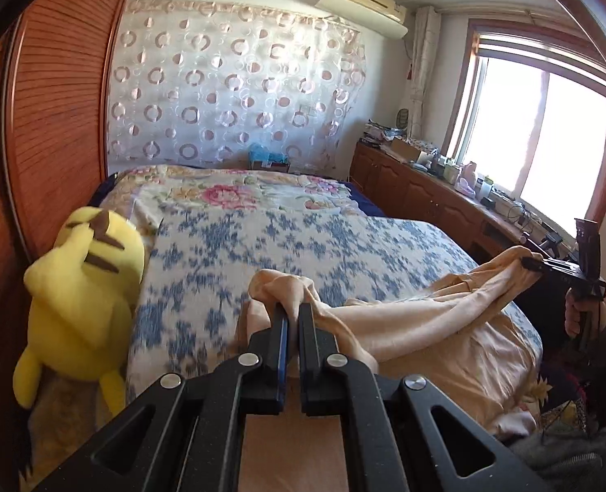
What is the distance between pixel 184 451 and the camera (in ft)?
0.154

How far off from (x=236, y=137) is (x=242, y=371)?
2.115 m

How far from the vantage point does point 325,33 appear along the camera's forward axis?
1577mm

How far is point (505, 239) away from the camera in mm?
1122

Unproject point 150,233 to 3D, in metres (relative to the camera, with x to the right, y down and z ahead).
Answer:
(-0.492, -0.041, 0.708)

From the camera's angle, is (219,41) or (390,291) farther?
(219,41)

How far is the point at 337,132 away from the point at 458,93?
121.1cm

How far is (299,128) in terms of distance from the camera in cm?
203.8

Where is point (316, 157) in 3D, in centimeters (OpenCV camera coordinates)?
(12.4, -81.9, 223.3)

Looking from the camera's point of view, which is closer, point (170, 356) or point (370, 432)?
point (370, 432)

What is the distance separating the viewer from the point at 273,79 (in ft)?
5.637

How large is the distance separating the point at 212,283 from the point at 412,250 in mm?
385

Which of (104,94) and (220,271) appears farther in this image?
(104,94)

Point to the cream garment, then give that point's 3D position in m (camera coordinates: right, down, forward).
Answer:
[414, 322], at (0.077, 0.052, 0.156)

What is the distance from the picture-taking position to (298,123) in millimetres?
2010

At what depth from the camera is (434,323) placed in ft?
0.521

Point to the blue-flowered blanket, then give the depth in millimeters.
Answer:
(282,243), 395 millimeters

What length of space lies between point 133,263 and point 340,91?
2171 millimetres

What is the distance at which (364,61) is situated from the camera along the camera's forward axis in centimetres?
181.5
